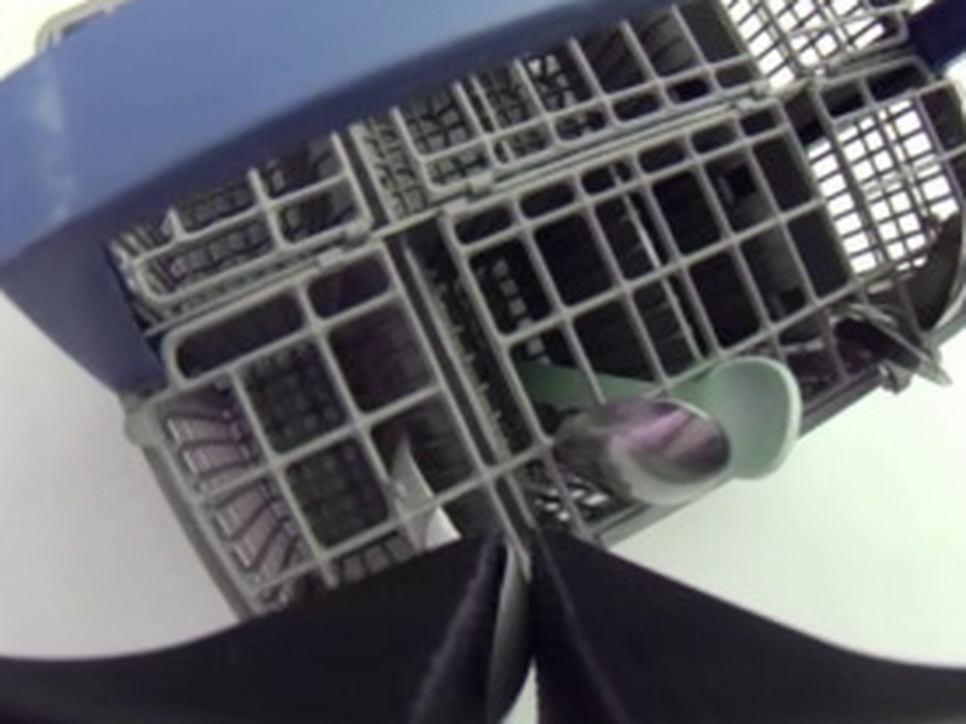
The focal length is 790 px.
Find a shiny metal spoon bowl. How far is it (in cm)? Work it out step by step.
Location: (638, 442)
Opposite edges: (554, 452), (729, 452)
Apparent size = 729 − 554 = 175 px
True size ≈ 3.2 cm
Depth = focal length × true size / apparent size = 790 × 3.2 / 175 = 14.4 cm
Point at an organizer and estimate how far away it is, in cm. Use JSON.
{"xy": [624, 204], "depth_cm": 16.3}
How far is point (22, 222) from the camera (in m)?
0.06
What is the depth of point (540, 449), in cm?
14.6
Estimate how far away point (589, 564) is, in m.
0.09
